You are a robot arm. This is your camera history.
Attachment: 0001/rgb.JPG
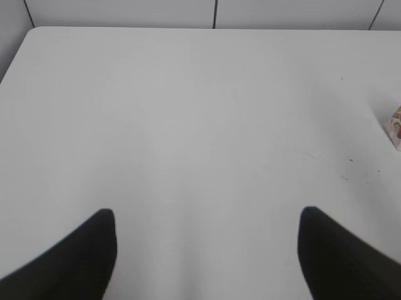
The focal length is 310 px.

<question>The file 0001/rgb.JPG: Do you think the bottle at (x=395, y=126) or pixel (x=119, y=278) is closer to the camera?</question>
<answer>pixel (x=119, y=278)</answer>
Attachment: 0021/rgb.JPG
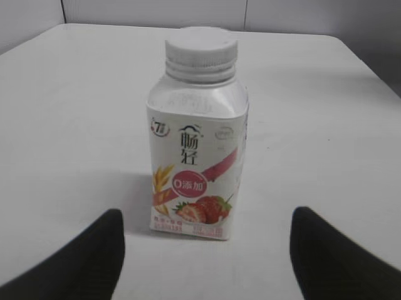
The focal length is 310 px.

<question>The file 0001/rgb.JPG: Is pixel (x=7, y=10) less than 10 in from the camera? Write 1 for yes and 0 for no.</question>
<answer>0</answer>
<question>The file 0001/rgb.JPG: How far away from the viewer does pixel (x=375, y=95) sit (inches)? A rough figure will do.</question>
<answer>~22 in</answer>
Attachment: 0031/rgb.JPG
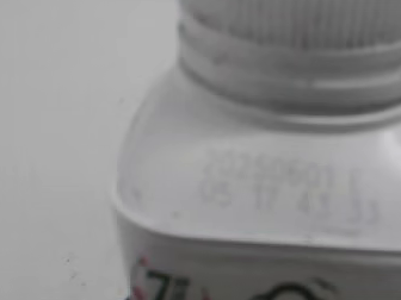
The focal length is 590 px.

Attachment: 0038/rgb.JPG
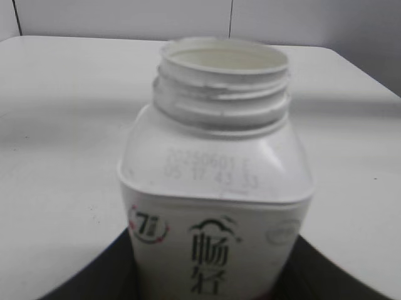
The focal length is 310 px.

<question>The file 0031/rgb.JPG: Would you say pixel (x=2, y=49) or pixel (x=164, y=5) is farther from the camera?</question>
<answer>pixel (x=164, y=5)</answer>
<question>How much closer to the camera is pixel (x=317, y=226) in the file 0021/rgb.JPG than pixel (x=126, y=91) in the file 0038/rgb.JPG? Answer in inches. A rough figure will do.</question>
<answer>10 in</answer>
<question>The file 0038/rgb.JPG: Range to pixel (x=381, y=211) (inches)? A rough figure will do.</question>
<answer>~8 in</answer>
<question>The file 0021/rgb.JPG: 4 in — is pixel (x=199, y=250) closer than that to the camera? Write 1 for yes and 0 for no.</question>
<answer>0</answer>
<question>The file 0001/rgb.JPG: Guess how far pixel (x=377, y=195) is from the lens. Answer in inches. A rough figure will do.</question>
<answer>~16 in</answer>
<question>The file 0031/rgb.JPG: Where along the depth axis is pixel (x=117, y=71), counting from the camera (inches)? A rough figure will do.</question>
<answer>~13 in</answer>
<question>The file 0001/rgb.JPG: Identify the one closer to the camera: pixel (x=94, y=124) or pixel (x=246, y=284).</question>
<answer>pixel (x=246, y=284)</answer>
